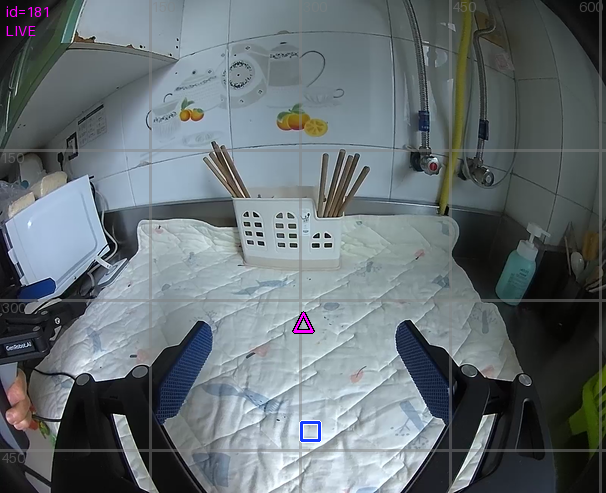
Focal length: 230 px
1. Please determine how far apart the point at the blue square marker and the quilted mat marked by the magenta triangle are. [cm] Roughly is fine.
16 centimetres
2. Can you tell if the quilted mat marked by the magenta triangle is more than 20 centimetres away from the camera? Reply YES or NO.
YES
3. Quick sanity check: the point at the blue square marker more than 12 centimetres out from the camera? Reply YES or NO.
YES
